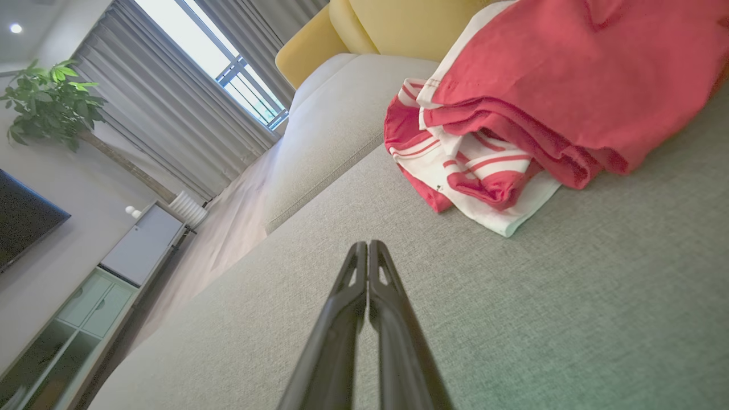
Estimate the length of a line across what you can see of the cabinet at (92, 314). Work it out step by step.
Actual size ~ 36.5 cm
Endpoints: (70, 296), (116, 334)
Size in the image = sqrt((116 - 70)**2 + (334 - 296)**2) = 60 px
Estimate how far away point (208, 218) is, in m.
3.015
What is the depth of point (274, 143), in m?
3.579
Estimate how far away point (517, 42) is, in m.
0.180
